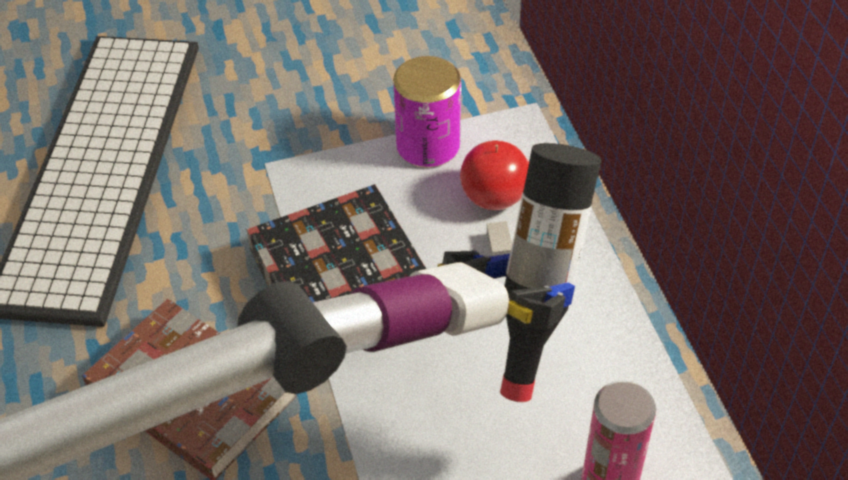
In terms of distance to the camera, which is greater: the block at (x=498, y=238) or the bottle at (x=546, y=247)?
The block
Does the can at (x=619, y=432) sit beyond the 60 cm mark from the camera?
Yep
In this image, is the point at (x=387, y=365) over 240 cm away from the camera?
Nope
